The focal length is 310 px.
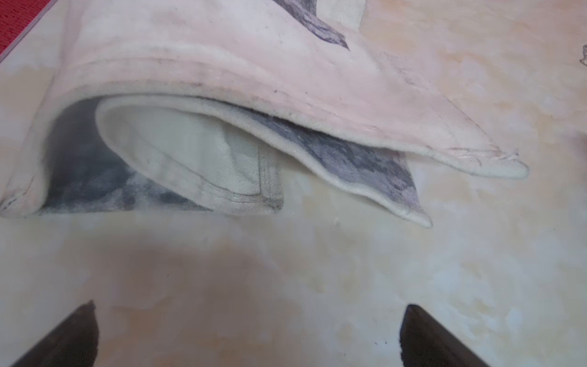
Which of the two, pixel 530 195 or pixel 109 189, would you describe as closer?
pixel 109 189

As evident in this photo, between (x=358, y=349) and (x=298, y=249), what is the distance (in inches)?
2.05

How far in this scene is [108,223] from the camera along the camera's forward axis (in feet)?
0.54

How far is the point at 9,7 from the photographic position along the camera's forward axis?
0.799 ft

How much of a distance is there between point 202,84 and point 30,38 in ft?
0.73

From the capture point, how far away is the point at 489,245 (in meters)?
0.21

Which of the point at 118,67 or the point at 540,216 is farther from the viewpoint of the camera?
the point at 540,216

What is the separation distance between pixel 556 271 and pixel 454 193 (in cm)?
6.3

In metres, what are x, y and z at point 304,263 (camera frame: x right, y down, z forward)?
(0.005, 0.040, 0.181)

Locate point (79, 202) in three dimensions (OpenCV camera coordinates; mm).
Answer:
(-116, 10, 156)

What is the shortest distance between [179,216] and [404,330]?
0.12 m

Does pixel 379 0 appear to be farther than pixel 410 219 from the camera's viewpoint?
Yes

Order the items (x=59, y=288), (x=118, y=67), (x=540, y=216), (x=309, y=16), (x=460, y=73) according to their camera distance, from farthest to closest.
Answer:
(x=460, y=73), (x=540, y=216), (x=309, y=16), (x=59, y=288), (x=118, y=67)

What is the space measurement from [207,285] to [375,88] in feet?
0.45

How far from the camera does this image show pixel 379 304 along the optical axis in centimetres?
18.1

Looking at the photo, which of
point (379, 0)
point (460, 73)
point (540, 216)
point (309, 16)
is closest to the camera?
point (309, 16)

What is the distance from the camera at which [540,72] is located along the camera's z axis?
1.009ft

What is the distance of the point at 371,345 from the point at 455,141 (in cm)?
10.3

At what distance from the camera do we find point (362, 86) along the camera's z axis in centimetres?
17.5

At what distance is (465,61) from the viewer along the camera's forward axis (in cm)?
29.6

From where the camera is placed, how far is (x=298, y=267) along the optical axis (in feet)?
0.59

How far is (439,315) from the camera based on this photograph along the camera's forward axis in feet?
0.61

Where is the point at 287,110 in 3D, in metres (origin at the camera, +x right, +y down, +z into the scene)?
(-0.003, -0.025, 0.110)
